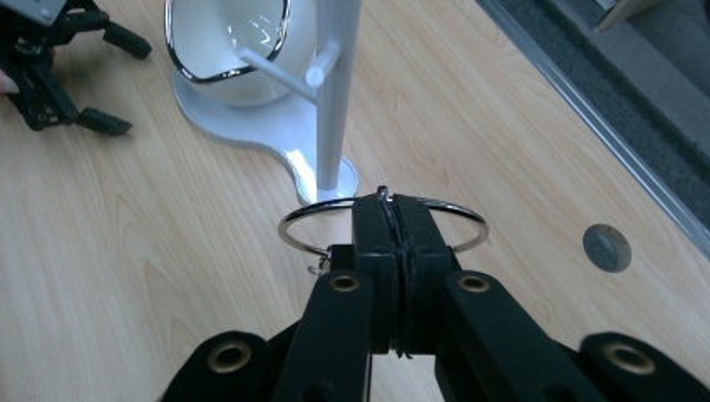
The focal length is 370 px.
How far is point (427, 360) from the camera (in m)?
0.30
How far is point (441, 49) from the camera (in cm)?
43.5
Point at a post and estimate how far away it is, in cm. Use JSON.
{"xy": [335, 82], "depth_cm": 19.8}
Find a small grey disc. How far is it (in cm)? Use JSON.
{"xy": [607, 248], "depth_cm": 36.8}
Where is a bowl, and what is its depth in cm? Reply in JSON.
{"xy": [226, 42], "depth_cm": 36.3}
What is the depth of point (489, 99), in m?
0.41
